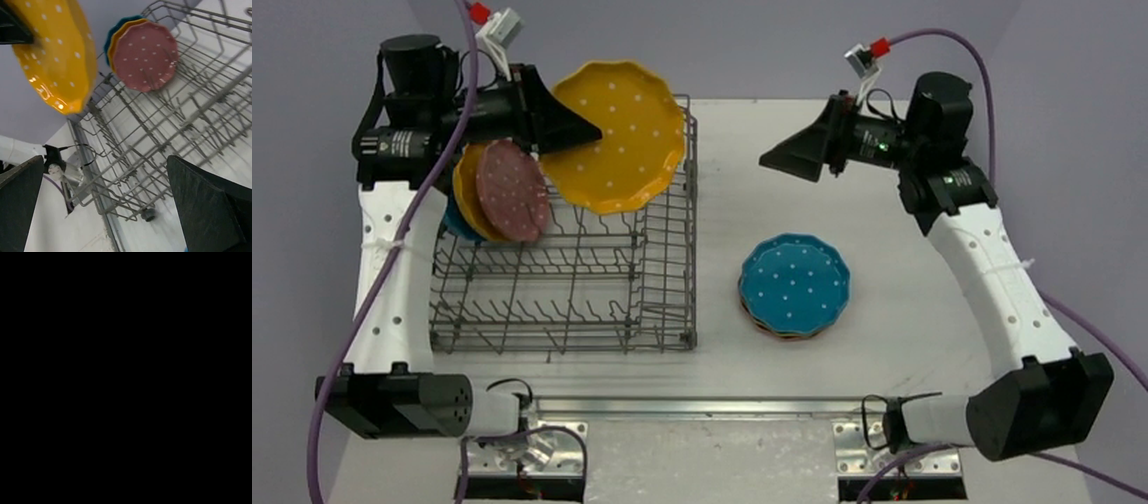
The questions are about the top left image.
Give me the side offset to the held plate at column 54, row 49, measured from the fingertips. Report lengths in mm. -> left: 62
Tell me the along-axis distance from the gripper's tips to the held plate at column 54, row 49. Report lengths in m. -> 0.162
